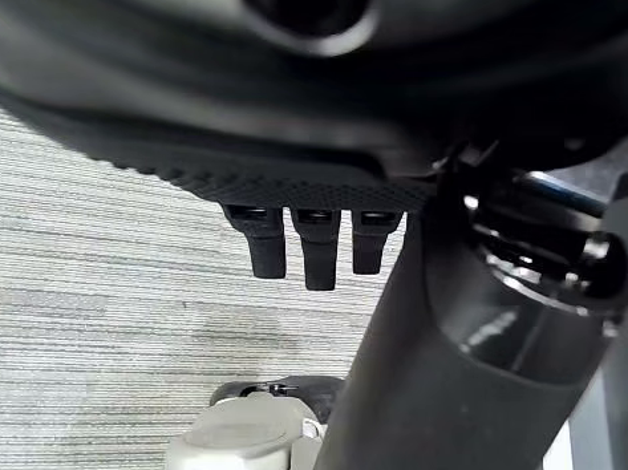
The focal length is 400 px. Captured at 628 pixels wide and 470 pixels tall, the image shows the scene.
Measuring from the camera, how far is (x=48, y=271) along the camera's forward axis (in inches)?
23.55

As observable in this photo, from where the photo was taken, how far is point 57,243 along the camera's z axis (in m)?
0.609

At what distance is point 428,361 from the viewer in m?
0.066

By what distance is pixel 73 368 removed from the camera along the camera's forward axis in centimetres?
56.8

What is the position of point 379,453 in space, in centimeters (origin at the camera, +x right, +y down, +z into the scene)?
(1.3, 4.4, 7.7)

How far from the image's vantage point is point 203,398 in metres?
0.564

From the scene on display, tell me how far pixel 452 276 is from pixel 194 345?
576 mm

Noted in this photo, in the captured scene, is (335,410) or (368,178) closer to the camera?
(368,178)

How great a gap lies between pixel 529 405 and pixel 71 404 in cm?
63.8

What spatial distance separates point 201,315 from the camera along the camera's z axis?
0.598m

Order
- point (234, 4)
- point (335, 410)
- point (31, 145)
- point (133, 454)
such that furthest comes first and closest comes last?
point (31, 145) > point (133, 454) > point (335, 410) > point (234, 4)

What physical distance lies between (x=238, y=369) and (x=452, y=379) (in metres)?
0.559

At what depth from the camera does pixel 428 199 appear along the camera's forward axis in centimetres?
7.4

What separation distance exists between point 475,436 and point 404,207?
0.045 m

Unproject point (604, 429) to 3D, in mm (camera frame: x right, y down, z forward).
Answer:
(402, 269, 488)

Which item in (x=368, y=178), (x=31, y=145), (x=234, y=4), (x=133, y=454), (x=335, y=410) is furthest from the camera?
(x=31, y=145)

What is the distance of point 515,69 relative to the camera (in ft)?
0.163

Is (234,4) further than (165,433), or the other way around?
(165,433)

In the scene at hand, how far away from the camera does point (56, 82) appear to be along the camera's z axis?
0.058 m

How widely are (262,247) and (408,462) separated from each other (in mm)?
98

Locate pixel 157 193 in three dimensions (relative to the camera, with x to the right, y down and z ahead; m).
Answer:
(-0.225, -0.058, 0.640)

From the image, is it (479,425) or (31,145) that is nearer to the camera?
(479,425)

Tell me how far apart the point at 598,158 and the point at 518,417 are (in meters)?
0.044
